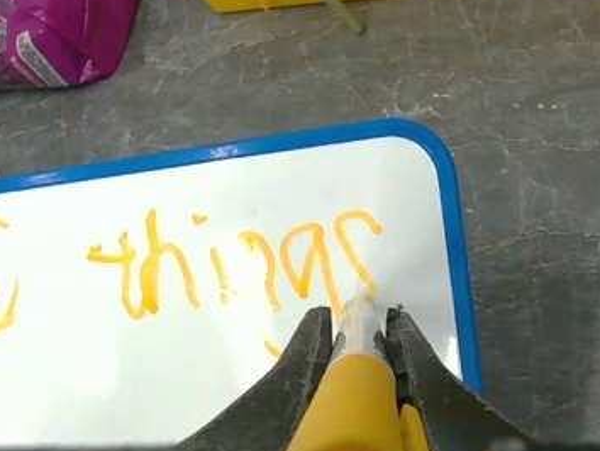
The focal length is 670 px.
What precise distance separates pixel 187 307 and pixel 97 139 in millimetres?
256

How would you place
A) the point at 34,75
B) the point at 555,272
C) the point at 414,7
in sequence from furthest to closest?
1. the point at 34,75
2. the point at 414,7
3. the point at 555,272

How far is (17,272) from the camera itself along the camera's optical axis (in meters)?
0.261

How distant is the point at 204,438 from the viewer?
3.26 inches

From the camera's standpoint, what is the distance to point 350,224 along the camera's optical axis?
0.722 ft

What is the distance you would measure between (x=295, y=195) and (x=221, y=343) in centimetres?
6.0

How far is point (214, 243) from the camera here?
0.236 metres

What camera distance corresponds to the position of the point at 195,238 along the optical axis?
23.7 cm

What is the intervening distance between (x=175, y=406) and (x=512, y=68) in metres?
0.261

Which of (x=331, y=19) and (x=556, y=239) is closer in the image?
(x=556, y=239)

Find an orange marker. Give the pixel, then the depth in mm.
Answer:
[348,441], 68 mm

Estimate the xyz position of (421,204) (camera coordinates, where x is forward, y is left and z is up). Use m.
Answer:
(0.212, -0.039, 0.007)

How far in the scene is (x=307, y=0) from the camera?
442mm

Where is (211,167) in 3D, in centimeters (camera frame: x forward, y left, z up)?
(23.3, 3.0, 2.0)

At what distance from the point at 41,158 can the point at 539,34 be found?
33.6 cm

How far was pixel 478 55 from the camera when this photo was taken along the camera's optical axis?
1.260 ft

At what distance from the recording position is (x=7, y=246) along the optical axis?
10.30 inches
